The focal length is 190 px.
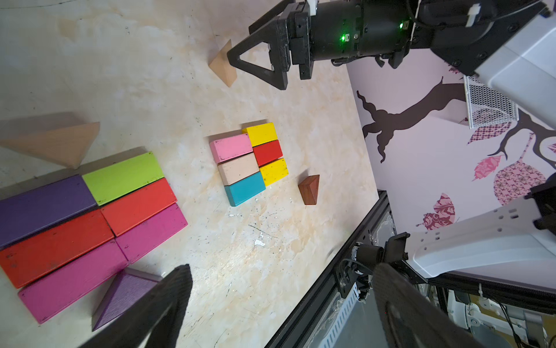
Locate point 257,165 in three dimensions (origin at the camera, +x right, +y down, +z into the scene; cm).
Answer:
(-3.6, -0.2, 31.0)

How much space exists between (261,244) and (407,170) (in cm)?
60.9

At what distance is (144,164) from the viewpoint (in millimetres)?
206

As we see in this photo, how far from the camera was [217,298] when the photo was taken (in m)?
0.254

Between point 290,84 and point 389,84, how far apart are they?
0.415 metres

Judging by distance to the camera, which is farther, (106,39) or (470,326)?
(470,326)

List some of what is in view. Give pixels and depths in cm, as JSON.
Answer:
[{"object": "tan triangle", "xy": [57, 145], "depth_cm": 15.4}, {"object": "purple triangle", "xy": [122, 298], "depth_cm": 16.9}]

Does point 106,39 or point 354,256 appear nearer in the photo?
point 106,39

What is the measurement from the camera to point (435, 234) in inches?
13.84

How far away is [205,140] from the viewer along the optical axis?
0.271 metres

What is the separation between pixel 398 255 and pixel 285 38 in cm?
41.5

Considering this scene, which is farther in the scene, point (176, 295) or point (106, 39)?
point (106, 39)

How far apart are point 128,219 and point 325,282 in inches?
14.93

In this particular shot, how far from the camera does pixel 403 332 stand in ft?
0.257

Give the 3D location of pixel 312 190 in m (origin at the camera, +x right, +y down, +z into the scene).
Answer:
(0.065, 0.043, 0.380)

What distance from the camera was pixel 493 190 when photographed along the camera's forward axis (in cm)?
54.4

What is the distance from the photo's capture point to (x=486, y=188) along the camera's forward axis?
0.552 meters

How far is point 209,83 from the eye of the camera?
0.287 metres
